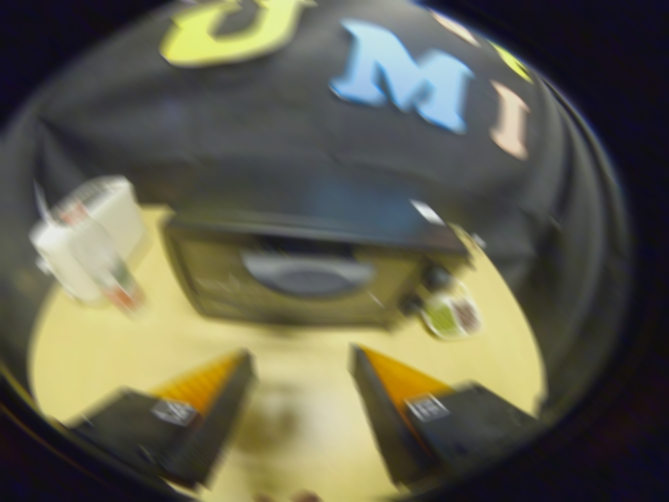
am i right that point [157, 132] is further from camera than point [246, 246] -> Yes.
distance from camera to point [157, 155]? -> ~38.4 centimeters.
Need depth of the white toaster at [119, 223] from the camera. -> ~25.3 centimeters.
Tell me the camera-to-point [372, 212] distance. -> ~22.1 centimeters.
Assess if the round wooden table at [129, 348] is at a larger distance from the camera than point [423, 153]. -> No.
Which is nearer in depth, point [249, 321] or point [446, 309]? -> Point [249, 321].
